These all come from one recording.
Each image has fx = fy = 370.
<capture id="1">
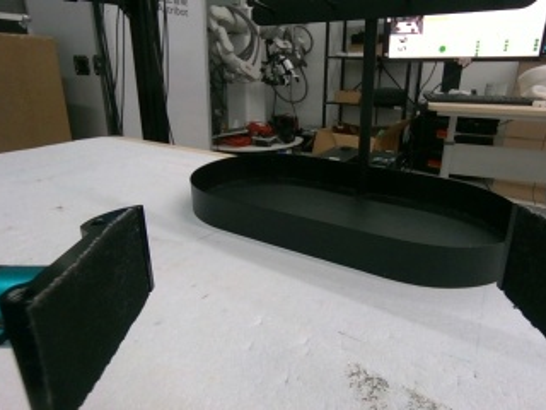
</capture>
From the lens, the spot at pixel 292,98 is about 3.547 metres away.
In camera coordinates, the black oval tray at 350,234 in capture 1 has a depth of 0.246 metres.
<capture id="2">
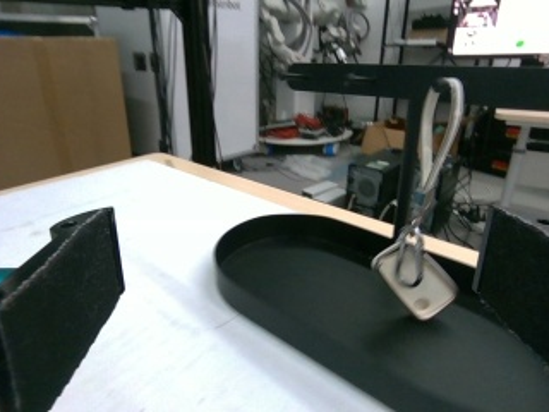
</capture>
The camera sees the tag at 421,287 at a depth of 0.301 metres.
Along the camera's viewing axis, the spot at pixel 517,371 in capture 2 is 0.262 metres out.
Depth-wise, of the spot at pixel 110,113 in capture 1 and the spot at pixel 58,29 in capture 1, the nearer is the spot at pixel 110,113 in capture 1.
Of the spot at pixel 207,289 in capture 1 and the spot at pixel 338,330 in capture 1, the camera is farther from the spot at pixel 207,289 in capture 1.
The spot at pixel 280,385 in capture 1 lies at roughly 0.163 metres from the camera.
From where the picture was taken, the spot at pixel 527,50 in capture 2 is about 1.371 metres away.
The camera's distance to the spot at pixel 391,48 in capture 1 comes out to 1.587 metres.
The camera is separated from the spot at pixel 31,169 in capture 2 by 1.785 metres.
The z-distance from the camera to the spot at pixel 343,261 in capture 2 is 0.388 metres.
